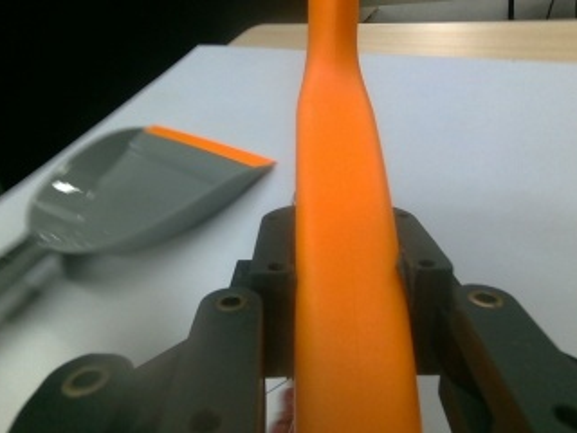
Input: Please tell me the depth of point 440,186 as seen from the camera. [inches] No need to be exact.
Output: 9 in
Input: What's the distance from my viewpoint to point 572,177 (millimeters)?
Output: 204 mm
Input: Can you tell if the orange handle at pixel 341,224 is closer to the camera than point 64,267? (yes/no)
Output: Yes
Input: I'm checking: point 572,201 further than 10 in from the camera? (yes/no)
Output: No
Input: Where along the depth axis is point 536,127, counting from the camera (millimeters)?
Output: 236 mm
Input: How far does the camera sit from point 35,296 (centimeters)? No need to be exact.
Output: 29 cm
